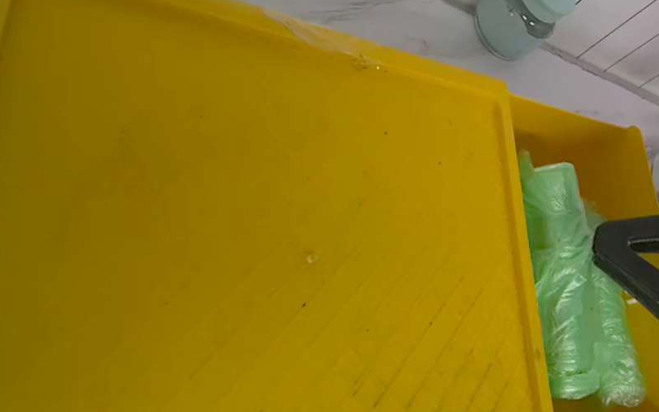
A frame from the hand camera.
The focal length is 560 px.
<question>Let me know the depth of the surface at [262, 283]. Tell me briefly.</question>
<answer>Depth: 7.8 in.</answer>
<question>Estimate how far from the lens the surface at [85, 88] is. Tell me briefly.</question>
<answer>Looks like 7.6 in.</answer>
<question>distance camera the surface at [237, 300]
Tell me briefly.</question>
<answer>Estimated at 7.7 in.</answer>
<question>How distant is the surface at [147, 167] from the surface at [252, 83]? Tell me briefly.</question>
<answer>Estimated: 1.8 in.</answer>
